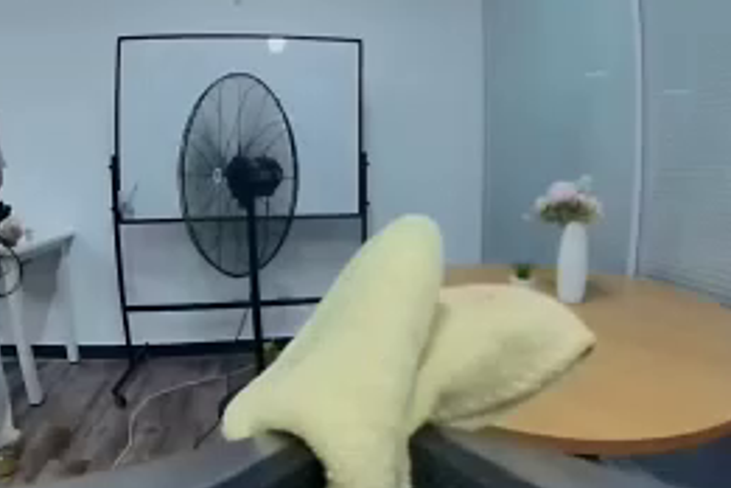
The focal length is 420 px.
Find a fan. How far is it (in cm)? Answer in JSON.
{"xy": [236, 150], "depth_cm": 159.4}
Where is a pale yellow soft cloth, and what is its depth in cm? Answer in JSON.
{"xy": [393, 354], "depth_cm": 10.4}
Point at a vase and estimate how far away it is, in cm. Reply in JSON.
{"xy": [572, 245], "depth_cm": 98.7}
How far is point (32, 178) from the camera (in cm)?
194.6
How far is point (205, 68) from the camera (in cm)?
189.1
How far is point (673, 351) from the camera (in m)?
0.692
